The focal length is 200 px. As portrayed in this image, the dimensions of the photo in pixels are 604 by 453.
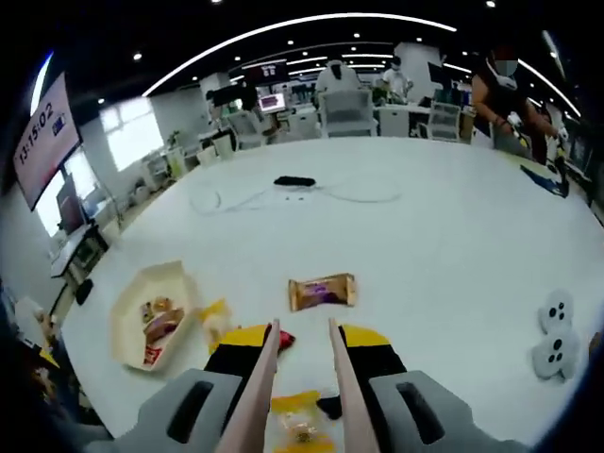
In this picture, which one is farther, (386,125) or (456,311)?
(386,125)

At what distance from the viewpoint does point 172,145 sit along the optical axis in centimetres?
310.4

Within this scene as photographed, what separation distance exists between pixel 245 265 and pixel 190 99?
6.58 meters

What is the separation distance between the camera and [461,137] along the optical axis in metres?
2.01

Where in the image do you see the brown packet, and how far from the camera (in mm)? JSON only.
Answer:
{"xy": [323, 292], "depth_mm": 231}

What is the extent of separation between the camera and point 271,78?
2.06 m

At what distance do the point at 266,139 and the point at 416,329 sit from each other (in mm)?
1958

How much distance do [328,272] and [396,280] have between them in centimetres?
9.5

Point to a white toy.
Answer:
[553,330]

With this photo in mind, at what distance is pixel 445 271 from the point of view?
0.23 metres

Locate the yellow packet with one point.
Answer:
(300, 420)

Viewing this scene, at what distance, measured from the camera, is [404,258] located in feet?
0.88

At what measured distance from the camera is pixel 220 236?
388mm

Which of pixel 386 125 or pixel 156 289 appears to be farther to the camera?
pixel 386 125

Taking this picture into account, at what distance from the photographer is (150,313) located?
237mm

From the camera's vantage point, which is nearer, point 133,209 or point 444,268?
point 444,268

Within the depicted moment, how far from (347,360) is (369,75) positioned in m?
6.07

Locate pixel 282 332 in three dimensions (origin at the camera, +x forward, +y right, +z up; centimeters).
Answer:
(20.6, -2.5, -11.1)

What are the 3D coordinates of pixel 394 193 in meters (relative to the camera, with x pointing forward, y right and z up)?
(0.405, 0.198, 0.089)

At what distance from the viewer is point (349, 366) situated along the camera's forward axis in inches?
2.57

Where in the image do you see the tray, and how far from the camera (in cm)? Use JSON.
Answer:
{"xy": [178, 280], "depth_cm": 29.3}

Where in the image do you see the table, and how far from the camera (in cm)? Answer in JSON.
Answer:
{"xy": [453, 236], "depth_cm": 27.7}
